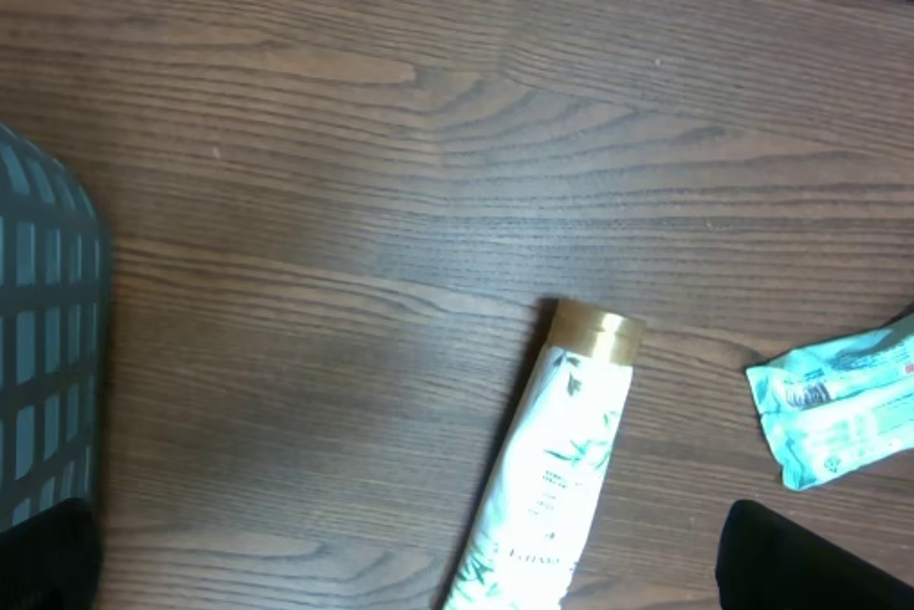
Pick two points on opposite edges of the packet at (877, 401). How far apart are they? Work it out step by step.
Physical span ≈ 7.9 cm
Edges: (853, 335), (896, 450)
Span in the image = √((896 - 853)² + (450 - 335)²) = 123 px
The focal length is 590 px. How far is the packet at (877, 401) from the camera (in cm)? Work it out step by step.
Distance from the camera = focal length × physical span / span in the image = 590 × 7.9 / 123 = 37.9 cm
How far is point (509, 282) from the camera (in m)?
0.343
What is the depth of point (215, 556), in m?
0.347
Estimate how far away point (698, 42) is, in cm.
33.9
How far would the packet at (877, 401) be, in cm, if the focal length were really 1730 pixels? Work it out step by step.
Distance from the camera = focal length × physical span / span in the image = 1730 × 7.9 / 123 = 111.1 cm
